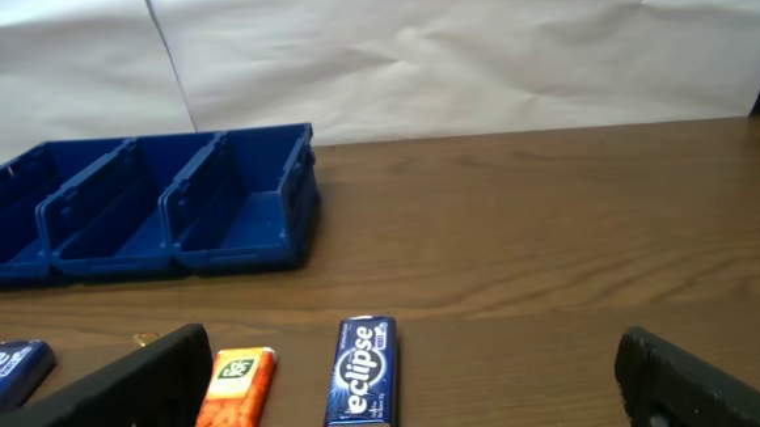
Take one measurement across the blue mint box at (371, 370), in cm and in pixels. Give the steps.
True size: about 3.8 cm
Opposite edges: (333, 369), (396, 372)
Apparent size = sqrt((396 - 333)^2 + (372 - 369)^2) = 63 px
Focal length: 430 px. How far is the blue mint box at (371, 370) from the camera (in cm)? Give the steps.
Depth = focal length * true size / apparent size = 430 * 3.8 / 63 = 25.9 cm
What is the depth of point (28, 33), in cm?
52.3
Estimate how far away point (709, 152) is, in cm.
54.0
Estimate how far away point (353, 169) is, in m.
0.55
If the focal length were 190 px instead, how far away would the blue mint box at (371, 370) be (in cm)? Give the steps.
Depth = focal length * true size / apparent size = 190 * 3.8 / 63 = 11.5 cm
